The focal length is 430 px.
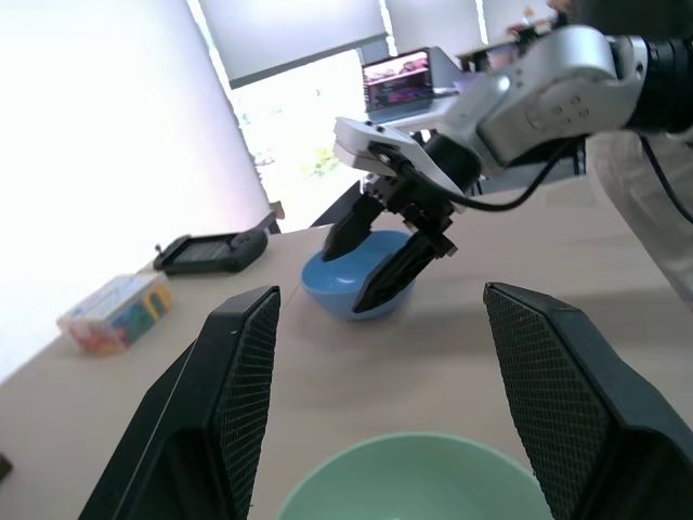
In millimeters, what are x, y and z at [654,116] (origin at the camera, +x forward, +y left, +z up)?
(281, -204, 97)

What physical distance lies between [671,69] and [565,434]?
0.300 metres

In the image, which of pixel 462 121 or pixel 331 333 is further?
pixel 331 333

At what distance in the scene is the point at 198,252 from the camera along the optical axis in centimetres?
73.5

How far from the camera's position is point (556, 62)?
271 mm

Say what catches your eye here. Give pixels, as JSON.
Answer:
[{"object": "blue bowl", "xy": [353, 288]}]

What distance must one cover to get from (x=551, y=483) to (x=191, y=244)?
778 mm

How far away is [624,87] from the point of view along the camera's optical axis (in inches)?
10.45

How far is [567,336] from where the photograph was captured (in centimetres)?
7.0

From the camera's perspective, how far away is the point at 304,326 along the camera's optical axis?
1.527 feet

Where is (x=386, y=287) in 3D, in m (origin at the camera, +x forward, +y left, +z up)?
(0.342, -0.031, -0.020)

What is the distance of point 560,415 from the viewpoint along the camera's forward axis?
0.226 ft

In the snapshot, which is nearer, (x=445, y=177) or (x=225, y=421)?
(x=225, y=421)

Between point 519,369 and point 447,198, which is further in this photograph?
point 447,198

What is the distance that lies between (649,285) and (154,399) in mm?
407

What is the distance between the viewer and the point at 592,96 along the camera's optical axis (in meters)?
0.271

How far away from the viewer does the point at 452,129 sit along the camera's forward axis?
0.314 m

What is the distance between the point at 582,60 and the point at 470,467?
24.8cm
